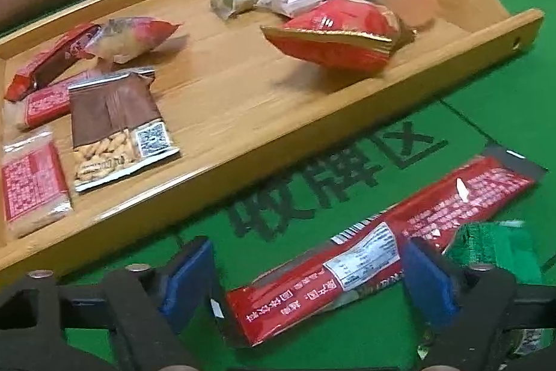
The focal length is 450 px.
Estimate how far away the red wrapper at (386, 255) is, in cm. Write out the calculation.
True size ≈ 2.5 cm
Opposite edges: (367, 220), (399, 279)
Size in the image = √((399 - 367)² + (279 - 220)²) = 67 px
Distance from the camera = focal length · true size / size in the image = 450 · 2.5 / 67 = 16.8 cm
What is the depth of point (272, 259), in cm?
17.4
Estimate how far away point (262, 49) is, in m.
0.274
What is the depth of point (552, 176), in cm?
19.3
